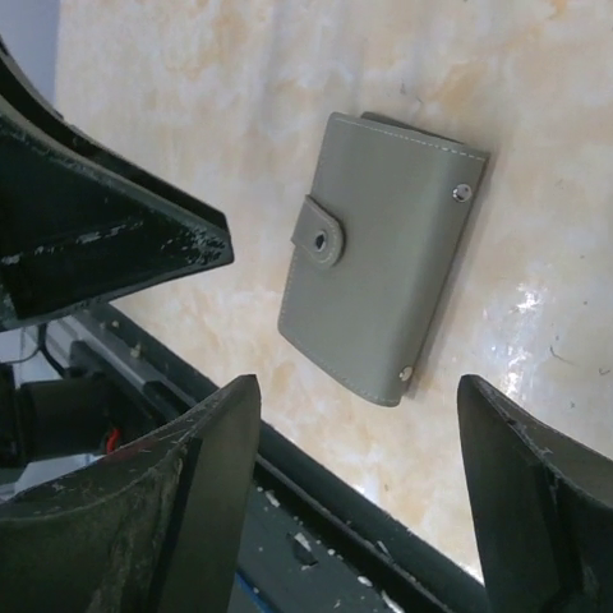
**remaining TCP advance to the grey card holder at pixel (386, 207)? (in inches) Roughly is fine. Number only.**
3

